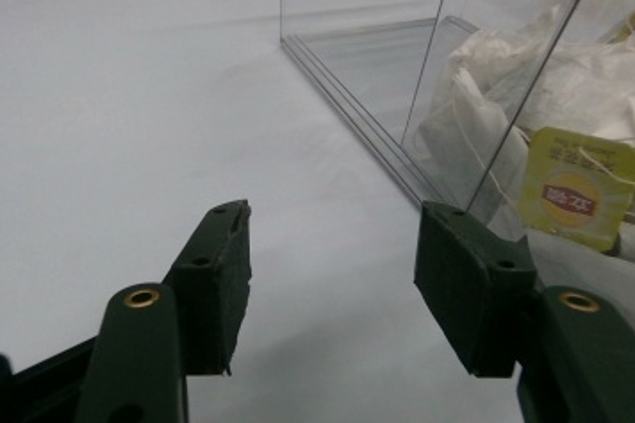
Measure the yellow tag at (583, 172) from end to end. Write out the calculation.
True span ≈ 2.9 cm
Edges: (569, 237), (592, 136)
Span in the image = √((592 − 569)² + (237 − 136)²) = 104 px
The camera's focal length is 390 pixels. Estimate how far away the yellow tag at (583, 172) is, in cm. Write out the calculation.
Distance from the camera = focal length × true span / span in the image = 390 × 2.9 / 104 = 10.9 cm
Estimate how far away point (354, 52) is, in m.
0.264
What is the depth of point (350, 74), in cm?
24.2
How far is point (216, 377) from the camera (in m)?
0.116
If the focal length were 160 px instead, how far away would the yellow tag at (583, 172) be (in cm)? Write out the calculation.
Distance from the camera = focal length × true span / span in the image = 160 × 2.9 / 104 = 4.5 cm
